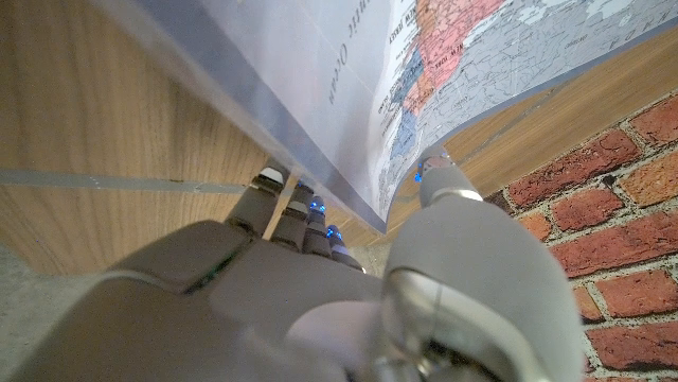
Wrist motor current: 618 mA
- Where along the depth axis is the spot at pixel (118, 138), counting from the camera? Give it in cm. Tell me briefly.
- Roughly 16.3 centimetres.
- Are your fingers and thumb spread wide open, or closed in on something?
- Closed in on something
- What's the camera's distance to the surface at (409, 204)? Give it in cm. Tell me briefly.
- Depth: 44.7 centimetres.
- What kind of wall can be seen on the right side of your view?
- A red brick wall
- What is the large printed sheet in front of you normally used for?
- Finding places and showing geography
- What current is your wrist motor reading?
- My wrist motor current reads 618 mA.
